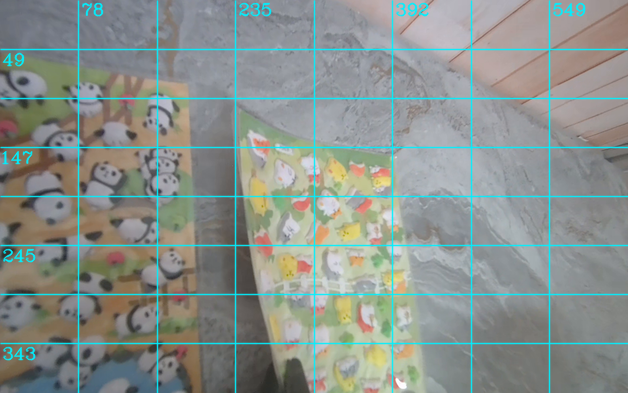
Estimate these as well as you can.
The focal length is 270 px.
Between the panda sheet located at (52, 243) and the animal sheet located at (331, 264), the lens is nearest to the panda sheet.
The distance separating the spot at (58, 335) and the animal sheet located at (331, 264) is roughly 9 centimeters.
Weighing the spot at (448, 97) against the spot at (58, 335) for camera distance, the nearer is the spot at (58, 335).
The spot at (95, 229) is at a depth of 7 centimeters.
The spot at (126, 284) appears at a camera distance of 7 centimeters.
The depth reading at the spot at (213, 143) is 10 centimeters.
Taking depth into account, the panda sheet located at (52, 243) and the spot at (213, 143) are 5 centimeters apart.
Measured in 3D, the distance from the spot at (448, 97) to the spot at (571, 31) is 13 centimeters.
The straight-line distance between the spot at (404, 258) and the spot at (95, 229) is 13 centimeters.
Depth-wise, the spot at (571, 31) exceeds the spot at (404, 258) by 10 centimeters.
